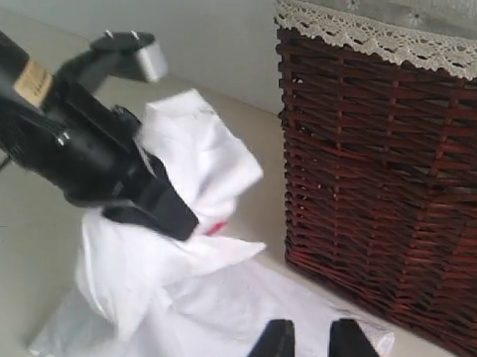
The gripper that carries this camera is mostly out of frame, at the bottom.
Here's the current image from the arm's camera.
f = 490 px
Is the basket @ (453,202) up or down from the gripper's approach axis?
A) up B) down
B)
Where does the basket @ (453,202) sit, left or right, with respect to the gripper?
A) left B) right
B)
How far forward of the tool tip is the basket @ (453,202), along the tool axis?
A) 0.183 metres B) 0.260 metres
B)
